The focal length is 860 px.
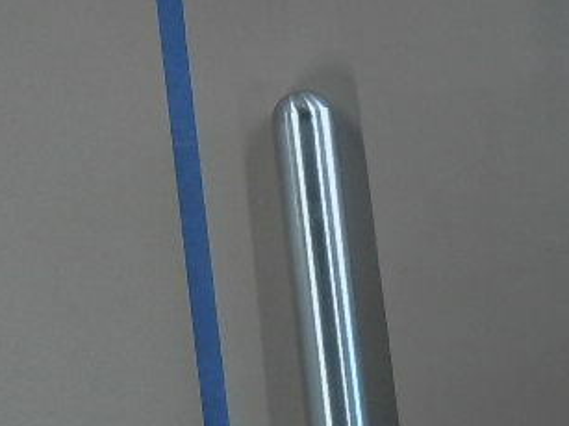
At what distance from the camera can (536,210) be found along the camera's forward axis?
34.3 centimetres

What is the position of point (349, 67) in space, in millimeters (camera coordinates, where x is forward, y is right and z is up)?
(338, 26, 58)

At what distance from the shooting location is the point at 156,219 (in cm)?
34.1

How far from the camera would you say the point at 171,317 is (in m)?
0.343

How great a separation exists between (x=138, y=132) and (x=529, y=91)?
156 mm

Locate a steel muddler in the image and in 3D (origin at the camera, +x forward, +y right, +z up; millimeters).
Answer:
(334, 345), at (333, 19, -51)

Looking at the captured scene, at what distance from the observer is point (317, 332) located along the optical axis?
1.093 feet

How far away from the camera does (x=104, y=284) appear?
1.121 feet

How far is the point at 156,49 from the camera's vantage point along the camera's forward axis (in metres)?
0.336

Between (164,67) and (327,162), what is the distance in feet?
0.241

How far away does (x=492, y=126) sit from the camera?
1.118 feet

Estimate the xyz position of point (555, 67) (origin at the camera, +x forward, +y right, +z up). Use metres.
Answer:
(0.339, 0.109, 0.059)

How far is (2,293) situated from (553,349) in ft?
0.715

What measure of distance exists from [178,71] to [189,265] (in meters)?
0.076

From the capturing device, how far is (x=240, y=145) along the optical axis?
339 mm
